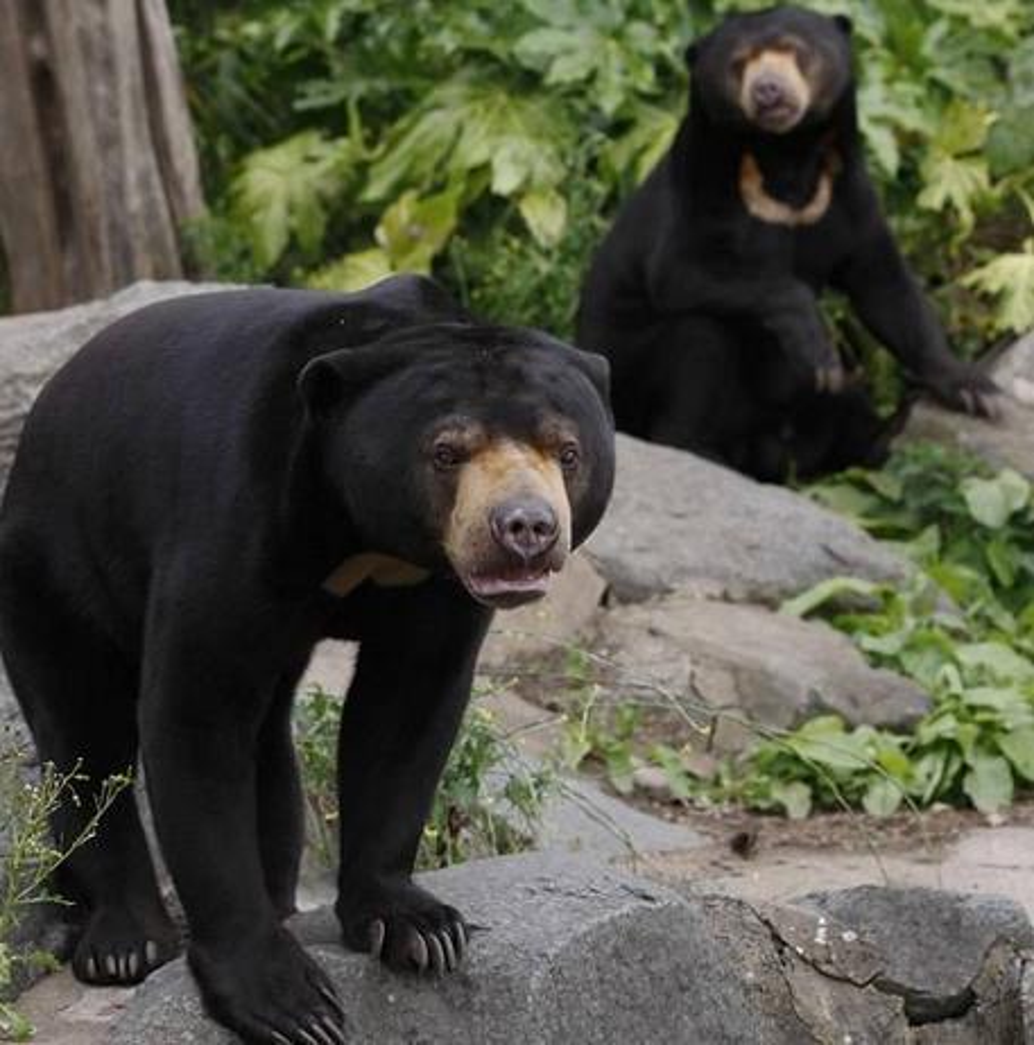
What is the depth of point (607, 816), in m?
13.328
